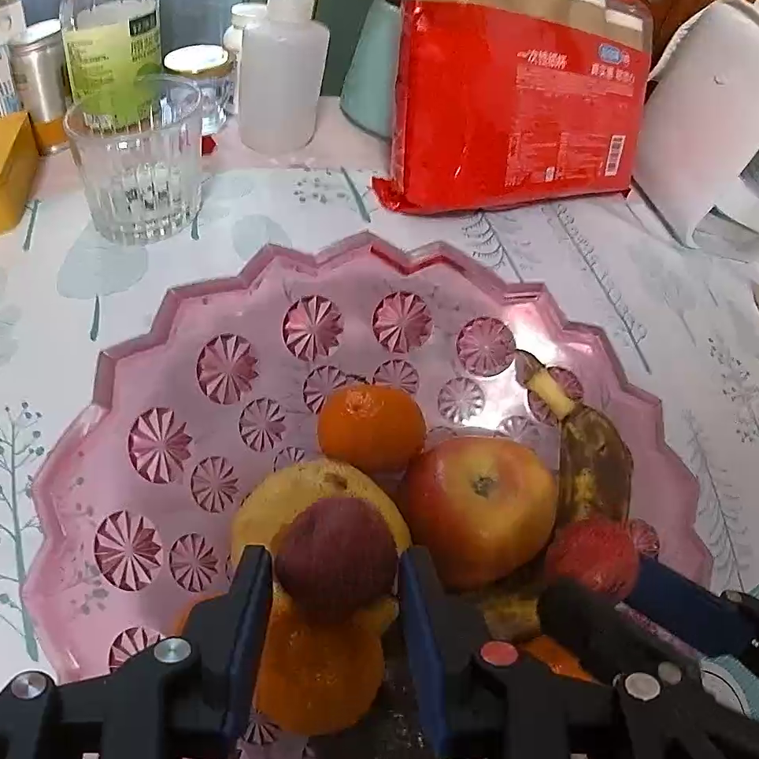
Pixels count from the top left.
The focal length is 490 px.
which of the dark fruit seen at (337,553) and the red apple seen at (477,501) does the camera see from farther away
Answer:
The red apple
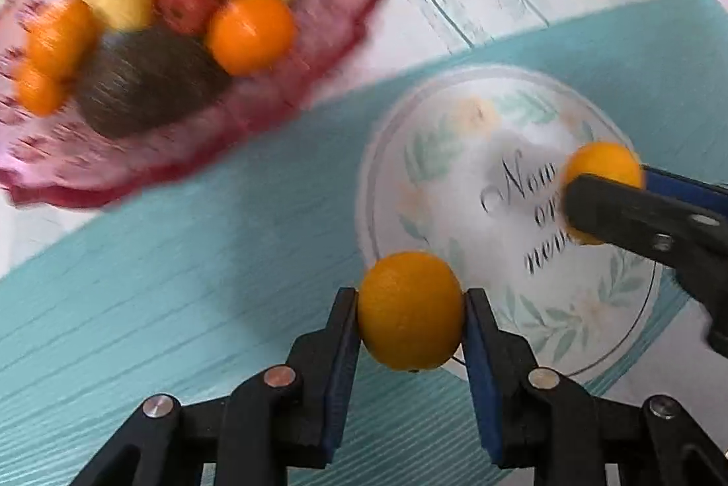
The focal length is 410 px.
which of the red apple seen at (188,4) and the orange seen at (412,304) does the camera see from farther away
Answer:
The red apple
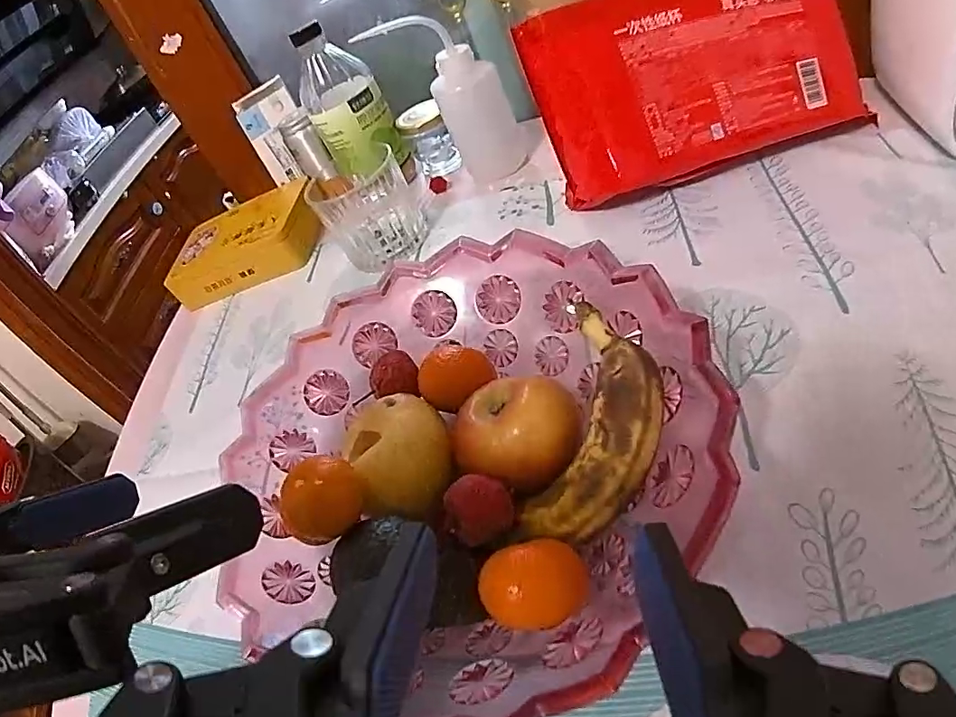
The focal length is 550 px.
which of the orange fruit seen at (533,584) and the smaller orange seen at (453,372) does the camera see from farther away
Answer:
The smaller orange
